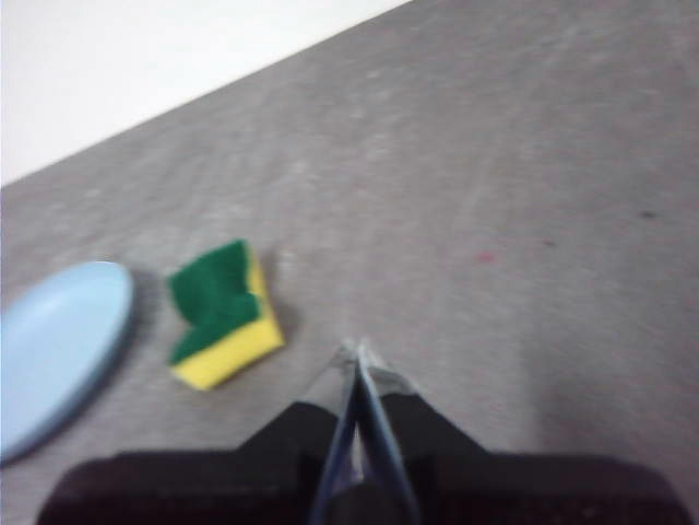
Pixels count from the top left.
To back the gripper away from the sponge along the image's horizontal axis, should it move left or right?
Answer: Right
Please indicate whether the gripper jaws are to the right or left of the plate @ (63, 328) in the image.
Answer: Right
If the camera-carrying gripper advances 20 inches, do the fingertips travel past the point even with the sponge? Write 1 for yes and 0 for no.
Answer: 1
